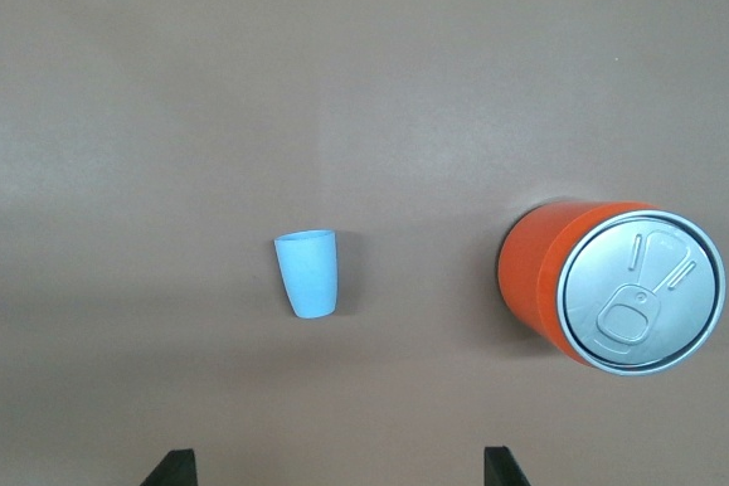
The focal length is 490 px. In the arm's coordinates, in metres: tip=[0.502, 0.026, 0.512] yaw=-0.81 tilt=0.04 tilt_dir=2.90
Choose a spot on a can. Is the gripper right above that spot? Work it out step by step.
Can: pixel (615, 281)
Spot straight below the gripper: (375, 268)
Error right in the image ≈ 0.237 m
Error up in the image ≈ 0.009 m, after correcting for the viewing angle (in raw pixels, the point is below the landing spot)
Image right, in the arm's axes = (cos(yaw), sin(yaw)) = (cos(-0.81), sin(-0.81)) = (0.689, -0.724)
Image up, in the arm's axes = (-sin(yaw), cos(yaw)) = (0.724, 0.689)
Move = error right × image right + error up × image up = 0.237 × (0.689, -0.724) + 0.009 × (0.724, 0.689) = (0.170, -0.165) m
New position = tip + move = (0.502, 0.026) + (0.170, -0.165) = (0.672, -0.139) m
Length of the move = √(0.170² + (-0.165)²) = 0.237 m
Lined up (within 0.02 m)? 0.237 ≥ 0.02, so no
